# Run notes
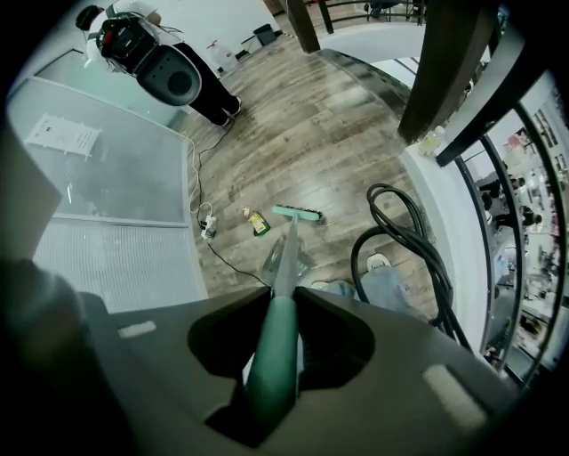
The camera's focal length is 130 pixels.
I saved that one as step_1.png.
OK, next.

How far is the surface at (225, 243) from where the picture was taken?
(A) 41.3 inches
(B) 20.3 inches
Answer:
A
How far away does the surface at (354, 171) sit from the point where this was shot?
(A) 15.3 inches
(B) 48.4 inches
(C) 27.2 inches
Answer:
C
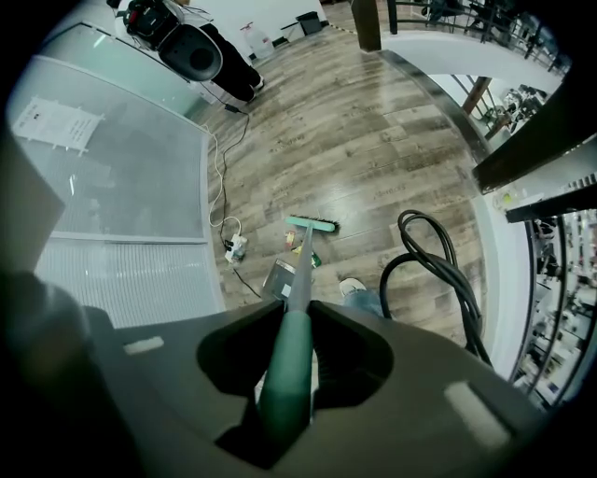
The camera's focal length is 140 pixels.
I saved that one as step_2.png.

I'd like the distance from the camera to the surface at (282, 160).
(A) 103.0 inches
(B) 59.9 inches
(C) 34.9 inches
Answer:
C
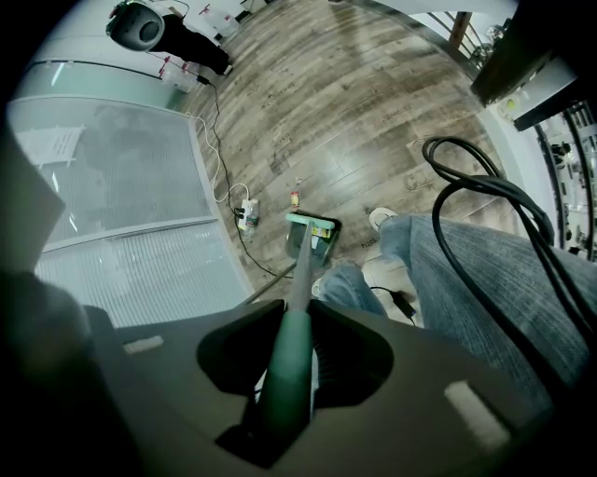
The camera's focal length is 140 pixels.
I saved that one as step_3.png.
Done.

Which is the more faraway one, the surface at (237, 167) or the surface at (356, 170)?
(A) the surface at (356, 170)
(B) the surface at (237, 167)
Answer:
B
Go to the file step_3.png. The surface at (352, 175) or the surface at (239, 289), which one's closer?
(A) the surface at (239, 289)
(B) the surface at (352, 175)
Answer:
B
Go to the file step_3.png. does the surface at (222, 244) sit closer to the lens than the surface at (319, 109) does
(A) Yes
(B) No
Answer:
B
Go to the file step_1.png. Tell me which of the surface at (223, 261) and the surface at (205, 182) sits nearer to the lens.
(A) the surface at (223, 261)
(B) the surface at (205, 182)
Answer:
A
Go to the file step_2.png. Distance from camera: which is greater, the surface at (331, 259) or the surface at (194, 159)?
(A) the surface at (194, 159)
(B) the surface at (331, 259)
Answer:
A
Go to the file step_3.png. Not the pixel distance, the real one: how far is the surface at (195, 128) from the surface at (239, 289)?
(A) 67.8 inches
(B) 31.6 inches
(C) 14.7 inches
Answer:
A
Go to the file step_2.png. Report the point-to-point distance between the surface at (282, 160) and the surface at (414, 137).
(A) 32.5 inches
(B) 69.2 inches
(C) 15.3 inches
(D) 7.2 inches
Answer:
A
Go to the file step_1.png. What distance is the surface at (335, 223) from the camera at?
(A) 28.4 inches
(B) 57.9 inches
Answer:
A
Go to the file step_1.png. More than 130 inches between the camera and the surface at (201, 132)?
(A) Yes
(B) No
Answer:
B
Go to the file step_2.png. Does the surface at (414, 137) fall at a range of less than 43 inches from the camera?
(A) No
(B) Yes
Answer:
B
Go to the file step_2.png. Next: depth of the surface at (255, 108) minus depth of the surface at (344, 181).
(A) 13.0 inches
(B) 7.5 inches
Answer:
A
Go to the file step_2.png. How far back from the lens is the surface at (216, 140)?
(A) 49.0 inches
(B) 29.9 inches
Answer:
A
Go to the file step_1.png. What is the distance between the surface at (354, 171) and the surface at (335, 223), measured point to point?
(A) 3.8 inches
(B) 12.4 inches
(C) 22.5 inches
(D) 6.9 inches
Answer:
B
